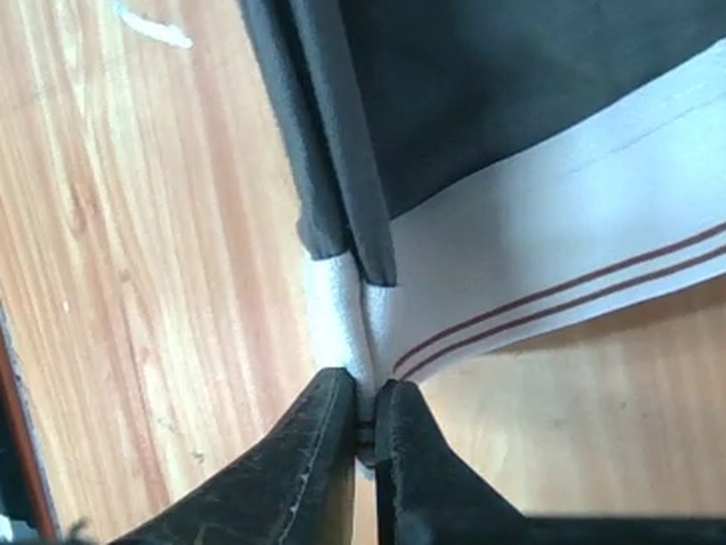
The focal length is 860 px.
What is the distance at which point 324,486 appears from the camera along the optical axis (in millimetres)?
97

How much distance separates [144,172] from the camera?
9.89 inches

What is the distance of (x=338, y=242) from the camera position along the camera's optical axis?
143 mm

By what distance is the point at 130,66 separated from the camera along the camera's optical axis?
247 mm

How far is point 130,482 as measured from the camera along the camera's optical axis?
0.284 metres

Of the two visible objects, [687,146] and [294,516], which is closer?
[294,516]

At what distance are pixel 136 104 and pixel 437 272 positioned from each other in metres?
0.115

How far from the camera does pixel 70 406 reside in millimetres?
295

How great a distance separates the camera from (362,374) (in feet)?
0.469

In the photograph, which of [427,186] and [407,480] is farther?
[427,186]

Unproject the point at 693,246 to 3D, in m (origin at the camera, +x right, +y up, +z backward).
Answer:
(0.060, 0.005, -0.152)

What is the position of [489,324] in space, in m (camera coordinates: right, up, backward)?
(0.026, -0.011, -0.177)

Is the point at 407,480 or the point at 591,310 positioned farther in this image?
the point at 591,310

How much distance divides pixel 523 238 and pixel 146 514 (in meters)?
0.174

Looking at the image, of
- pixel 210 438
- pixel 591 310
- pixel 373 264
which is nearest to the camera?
pixel 373 264

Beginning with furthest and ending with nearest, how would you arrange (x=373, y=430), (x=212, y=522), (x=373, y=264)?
1. (x=373, y=264)
2. (x=373, y=430)
3. (x=212, y=522)

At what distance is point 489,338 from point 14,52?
191 mm

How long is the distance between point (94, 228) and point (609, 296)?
171 millimetres

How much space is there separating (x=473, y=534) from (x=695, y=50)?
137mm

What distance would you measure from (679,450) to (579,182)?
0.188 feet

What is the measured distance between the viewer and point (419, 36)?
0.179m

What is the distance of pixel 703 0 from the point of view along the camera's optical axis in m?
0.147

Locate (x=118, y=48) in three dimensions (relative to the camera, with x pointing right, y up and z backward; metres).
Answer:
(-0.069, 0.064, -0.249)
